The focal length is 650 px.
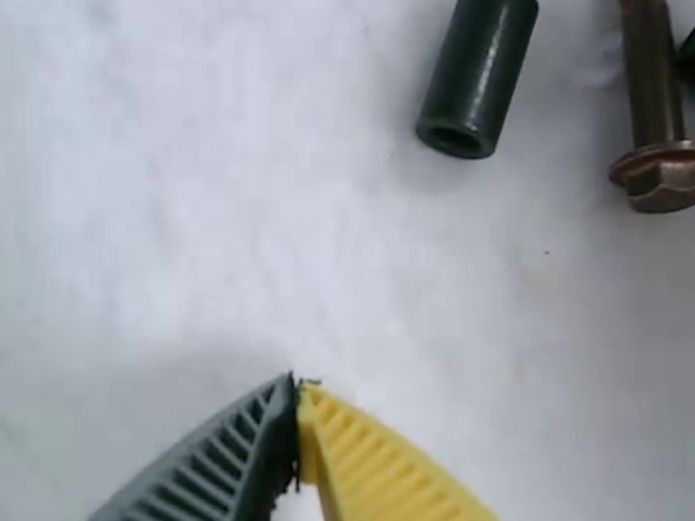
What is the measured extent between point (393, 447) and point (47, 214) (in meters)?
0.098

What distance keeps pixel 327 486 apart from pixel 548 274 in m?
0.071

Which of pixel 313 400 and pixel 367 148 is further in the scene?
pixel 367 148

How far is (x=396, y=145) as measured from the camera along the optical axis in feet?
0.494

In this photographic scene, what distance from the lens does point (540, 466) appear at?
0.448 feet

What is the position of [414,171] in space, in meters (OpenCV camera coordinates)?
(0.015, -0.020, 0.149)

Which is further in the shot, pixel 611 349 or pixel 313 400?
pixel 611 349

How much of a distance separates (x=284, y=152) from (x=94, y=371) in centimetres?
6.5

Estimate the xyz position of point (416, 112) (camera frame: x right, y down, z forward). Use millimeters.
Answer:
(16, -34, 152)

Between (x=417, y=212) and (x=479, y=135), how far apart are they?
0.022 metres

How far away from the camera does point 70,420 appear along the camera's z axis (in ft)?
0.463

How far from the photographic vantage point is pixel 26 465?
0.458 ft

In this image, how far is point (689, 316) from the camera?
14.2 cm

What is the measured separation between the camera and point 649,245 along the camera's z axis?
14.5 centimetres

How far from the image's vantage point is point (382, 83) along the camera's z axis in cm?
15.3

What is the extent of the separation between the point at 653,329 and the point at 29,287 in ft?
0.452

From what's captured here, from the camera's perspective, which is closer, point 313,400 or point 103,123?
point 313,400

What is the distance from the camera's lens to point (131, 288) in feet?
0.479

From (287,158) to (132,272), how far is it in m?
0.044

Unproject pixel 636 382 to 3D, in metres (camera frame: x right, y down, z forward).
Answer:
(0.062, 0.026, 0.139)

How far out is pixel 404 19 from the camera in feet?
0.512
